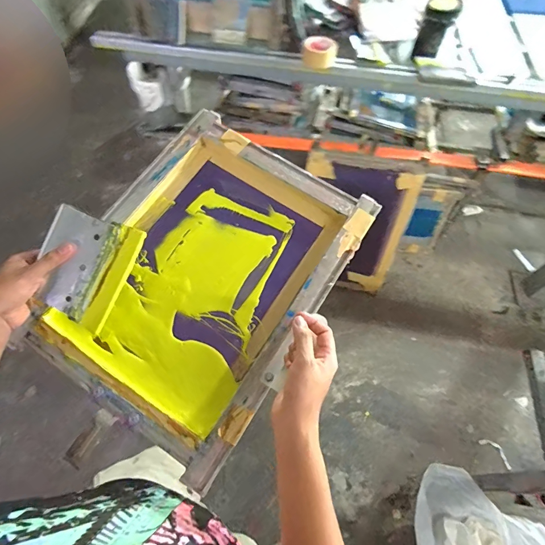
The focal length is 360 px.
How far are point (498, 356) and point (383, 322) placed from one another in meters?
0.55

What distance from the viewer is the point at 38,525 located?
0.975ft

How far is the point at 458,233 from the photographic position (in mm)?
1803

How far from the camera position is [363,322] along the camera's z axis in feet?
5.45

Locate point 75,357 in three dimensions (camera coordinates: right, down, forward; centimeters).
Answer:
(-29.2, 12.5, 53.0)

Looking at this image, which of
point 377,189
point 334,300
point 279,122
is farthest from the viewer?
point 279,122

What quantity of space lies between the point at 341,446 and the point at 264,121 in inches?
61.63

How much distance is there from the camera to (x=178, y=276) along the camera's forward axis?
0.58 meters

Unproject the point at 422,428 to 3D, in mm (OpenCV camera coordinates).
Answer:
(590, 610, 1428)

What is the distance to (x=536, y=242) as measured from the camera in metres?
2.05

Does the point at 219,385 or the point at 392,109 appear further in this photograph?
the point at 392,109

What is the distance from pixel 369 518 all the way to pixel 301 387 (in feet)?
3.88

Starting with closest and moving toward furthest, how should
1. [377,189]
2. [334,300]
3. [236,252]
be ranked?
[236,252] < [377,189] < [334,300]

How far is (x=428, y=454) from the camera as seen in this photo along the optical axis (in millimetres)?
1381

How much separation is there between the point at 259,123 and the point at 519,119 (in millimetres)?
1163

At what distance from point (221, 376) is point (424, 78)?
1127mm

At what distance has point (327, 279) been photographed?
565 millimetres

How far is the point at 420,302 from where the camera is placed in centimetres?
171.0

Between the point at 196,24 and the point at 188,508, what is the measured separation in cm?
139.0

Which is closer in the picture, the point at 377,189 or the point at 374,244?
the point at 377,189

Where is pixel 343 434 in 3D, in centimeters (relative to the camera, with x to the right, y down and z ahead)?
(27.4, 62.6, 140.7)

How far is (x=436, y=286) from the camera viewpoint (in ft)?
5.97

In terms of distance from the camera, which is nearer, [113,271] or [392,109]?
[113,271]
